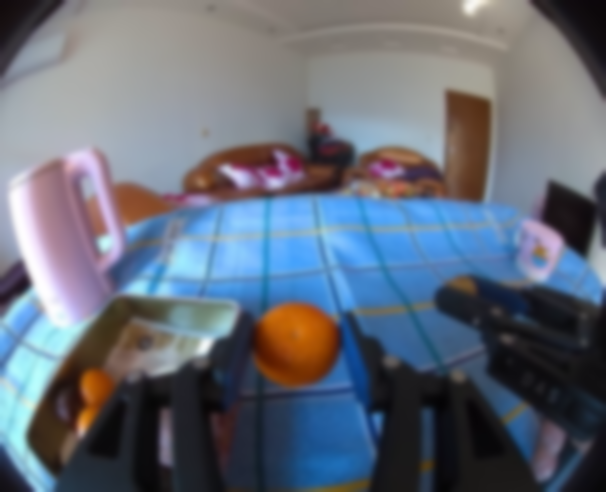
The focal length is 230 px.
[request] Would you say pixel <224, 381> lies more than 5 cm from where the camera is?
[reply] Yes
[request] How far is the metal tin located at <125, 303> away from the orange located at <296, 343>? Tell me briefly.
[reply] approx 20.0 cm
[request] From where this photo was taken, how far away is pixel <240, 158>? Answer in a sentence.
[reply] Pixel <240, 158> sits about 249.8 cm away.
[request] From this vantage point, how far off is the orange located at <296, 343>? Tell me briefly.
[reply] Maybe 10.2 cm.
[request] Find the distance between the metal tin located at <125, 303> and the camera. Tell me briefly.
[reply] Approximately 19.1 cm.
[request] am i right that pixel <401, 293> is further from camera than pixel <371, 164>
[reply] No
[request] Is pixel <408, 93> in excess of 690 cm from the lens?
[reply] No
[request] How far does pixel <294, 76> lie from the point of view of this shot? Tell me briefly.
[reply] Approximately 322.0 cm.
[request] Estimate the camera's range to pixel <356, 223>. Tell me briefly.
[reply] About 34.9 cm.
